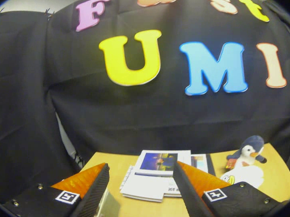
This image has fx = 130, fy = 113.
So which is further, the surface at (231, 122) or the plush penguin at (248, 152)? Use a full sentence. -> Of the surface at (231, 122) and the plush penguin at (248, 152), the camera is farther from the surface at (231, 122).
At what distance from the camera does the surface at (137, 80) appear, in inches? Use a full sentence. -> The estimated depth of the surface at (137, 80) from the camera is 26.3 in.
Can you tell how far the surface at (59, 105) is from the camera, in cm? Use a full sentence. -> From the lens, the surface at (59, 105) is about 82.4 cm away.
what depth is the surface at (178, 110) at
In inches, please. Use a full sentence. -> Measured from the camera, the surface at (178, 110) is 26.3 in away.
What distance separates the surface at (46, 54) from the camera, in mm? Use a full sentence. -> The surface at (46, 54) is at a depth of 728 mm.
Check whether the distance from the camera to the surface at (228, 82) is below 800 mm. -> Yes
